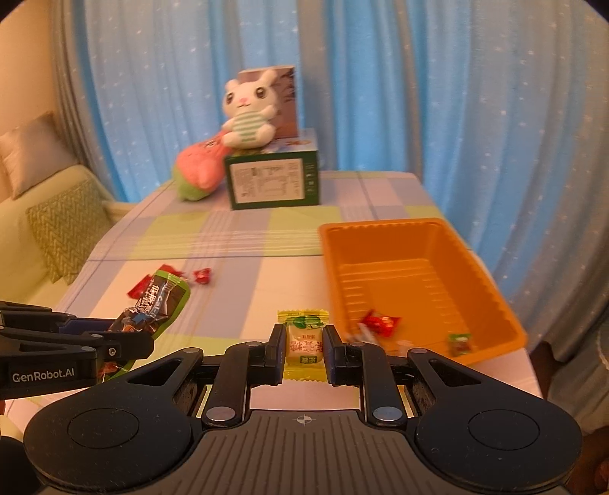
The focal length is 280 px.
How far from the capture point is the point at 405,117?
69.0cm

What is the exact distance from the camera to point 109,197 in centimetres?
126.7

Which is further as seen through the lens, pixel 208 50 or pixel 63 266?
pixel 63 266

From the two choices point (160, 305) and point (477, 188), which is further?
point (477, 188)

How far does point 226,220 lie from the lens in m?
0.595

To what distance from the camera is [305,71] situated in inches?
25.97

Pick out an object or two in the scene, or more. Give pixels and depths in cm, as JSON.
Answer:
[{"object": "small yellow wrapped candy", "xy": [304, 344], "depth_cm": 13.4}, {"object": "orange plastic tray", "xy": [458, 274], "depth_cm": 36.8}]

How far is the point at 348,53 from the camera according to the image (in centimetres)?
64.4

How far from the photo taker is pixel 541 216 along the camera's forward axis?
2.367ft

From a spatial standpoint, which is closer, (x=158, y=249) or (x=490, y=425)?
(x=490, y=425)

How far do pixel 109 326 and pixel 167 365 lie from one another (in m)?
0.123

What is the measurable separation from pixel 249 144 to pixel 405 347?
0.493 metres

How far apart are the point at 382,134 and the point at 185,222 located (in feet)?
2.082

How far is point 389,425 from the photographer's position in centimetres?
5.4

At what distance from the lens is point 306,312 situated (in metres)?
0.152

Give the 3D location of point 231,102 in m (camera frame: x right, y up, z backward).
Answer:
(-0.157, 0.350, -0.536)

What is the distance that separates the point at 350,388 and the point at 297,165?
443 mm

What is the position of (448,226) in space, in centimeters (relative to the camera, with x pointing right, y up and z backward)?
(23.6, 6.0, -41.9)
